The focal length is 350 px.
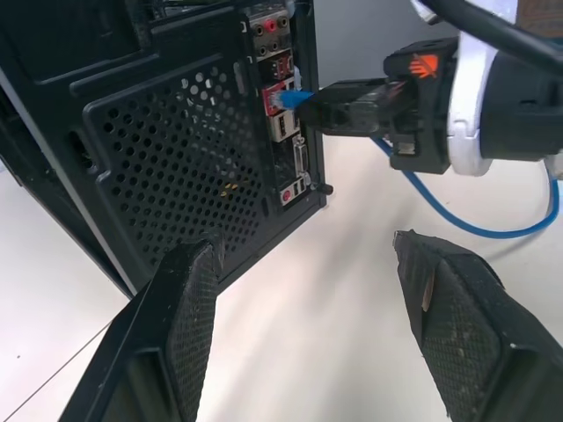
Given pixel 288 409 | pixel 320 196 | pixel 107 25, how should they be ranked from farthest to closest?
1. pixel 320 196
2. pixel 288 409
3. pixel 107 25

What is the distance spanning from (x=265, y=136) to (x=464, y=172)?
5.34 inches

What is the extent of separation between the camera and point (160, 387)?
0.061 metres

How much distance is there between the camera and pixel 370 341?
0.737 ft

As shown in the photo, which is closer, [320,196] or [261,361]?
[261,361]

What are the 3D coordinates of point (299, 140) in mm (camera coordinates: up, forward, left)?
(59, 281, -15)

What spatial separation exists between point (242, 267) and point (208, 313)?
0.199 metres

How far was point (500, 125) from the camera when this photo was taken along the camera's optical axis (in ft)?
0.464

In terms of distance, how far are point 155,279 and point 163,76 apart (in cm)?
14.2

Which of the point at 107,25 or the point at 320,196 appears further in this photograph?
the point at 320,196

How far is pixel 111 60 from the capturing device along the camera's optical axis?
0.525 ft

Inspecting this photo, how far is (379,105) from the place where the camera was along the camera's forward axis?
150 millimetres

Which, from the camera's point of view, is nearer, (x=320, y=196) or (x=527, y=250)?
(x=527, y=250)

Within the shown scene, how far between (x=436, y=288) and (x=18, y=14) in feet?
0.571

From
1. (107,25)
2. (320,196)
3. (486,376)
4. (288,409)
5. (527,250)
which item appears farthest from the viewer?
(320,196)

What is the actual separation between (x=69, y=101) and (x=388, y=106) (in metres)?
0.142

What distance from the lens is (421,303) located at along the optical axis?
0.277ft

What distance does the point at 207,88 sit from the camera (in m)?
0.202

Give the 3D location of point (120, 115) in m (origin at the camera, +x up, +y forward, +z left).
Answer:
(0.049, 0.172, 0.080)

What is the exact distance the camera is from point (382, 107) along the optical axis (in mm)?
151

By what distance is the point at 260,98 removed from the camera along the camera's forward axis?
0.234 meters

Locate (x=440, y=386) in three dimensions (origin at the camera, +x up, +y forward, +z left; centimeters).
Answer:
(-3.9, 7.6, -3.5)

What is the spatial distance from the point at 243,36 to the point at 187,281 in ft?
0.591
